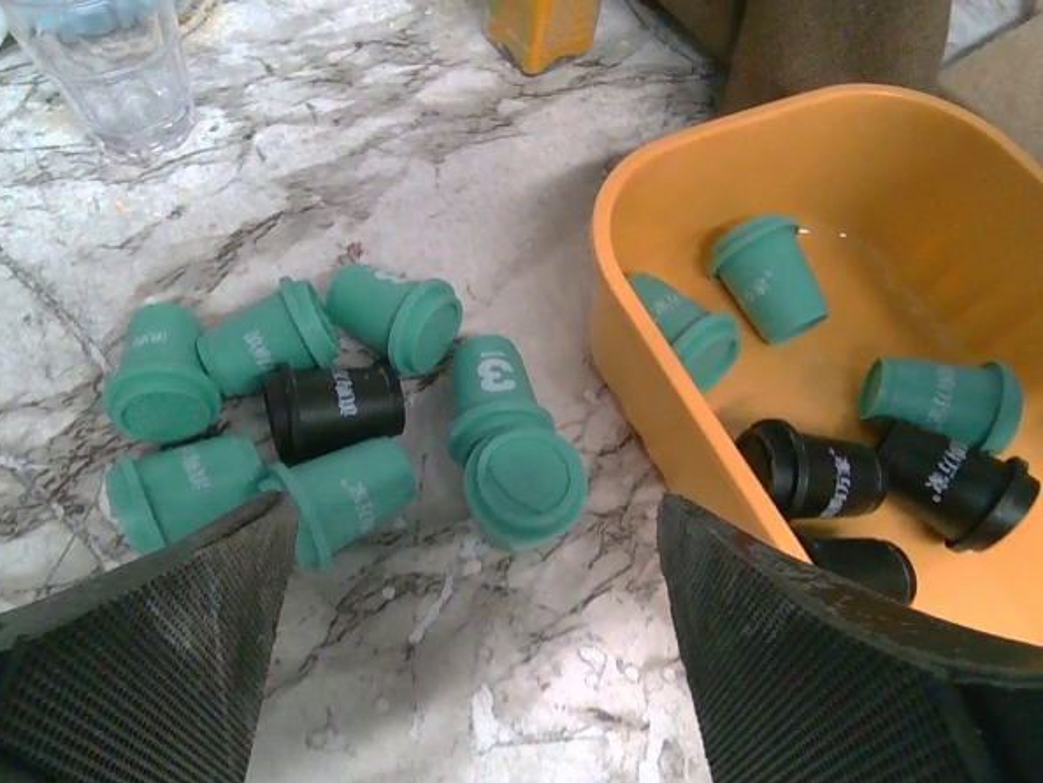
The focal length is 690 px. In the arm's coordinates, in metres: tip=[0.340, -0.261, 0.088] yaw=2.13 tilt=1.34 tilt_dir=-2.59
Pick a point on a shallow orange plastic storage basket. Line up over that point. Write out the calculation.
Shallow orange plastic storage basket: pixel (915, 202)
Where the gripper would land: (444, 594)
Error right in the image ≈ 0.180 m
Error up in the image ≈ 0.147 m
Image right, in the arm's axes = (cos(yaw), sin(yaw)) = (cos(2.13), sin(2.13)) = (-0.531, 0.848)
Image up, in the arm's axes = (-sin(yaw), cos(yaw)) = (-0.848, -0.531)
Move = error right · image right + error up · image up = 0.180 · (-0.531, 0.848) + 0.147 · (-0.848, -0.531) = (-0.220, 0.075) m
Goal = tip + move = (0.340, -0.261) + (-0.220, 0.075) = (0.120, -0.186) m
Length of the move = √((-0.220)² + 0.075²) = 0.232 m
Lined up before the move (within 0.02 m)? 0.232 ≥ 0.02, so no
